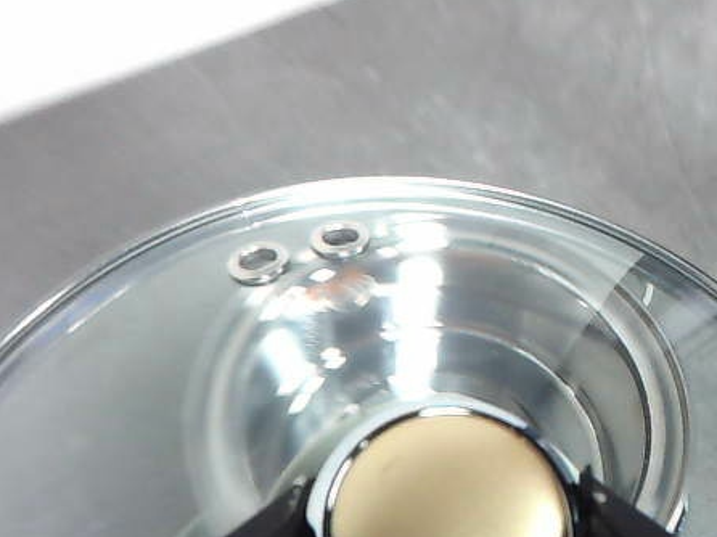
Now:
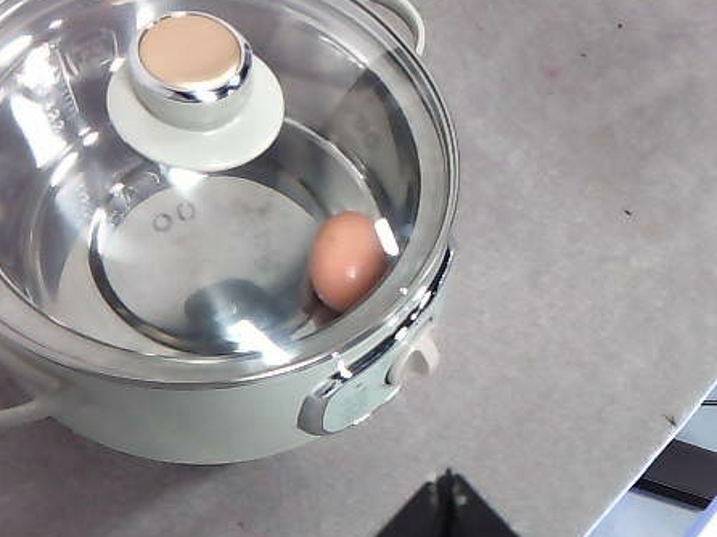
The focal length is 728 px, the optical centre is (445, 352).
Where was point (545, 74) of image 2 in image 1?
out of view
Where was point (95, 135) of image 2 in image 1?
[347, 363]
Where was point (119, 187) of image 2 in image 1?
[360, 405]
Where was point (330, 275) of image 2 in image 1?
hidden
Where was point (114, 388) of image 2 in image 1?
out of view
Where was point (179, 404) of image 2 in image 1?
out of view
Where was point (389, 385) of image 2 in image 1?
out of view
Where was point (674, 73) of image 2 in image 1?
out of view
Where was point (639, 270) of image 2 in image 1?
out of view
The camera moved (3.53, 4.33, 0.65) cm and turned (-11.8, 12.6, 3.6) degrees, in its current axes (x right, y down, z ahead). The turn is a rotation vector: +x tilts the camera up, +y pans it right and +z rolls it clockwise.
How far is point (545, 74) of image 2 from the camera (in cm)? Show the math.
Match in image 1: out of view, so can't triangulate
Estimated depth ≈ 59.0 cm
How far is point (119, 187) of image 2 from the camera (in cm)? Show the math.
Match in image 1: (360, 405)
Lens distortion: small
With the camera's turn undone = (360, 405) rotated by (11.8, -12.6, -3.6) degrees = (188, 264)
Disparity in y = 264 − 187 = 77 px
Pixels from centre = 264 − 352 = -88 px
Depth = (focal length × move down − pixels from centre × move ahead) / disparity = (728 × 4.33 − (-88) × 0.65) / 77 = (3152.24 − (-57.2)) / 77 = 3209.44 / 77 = 41.7 cm
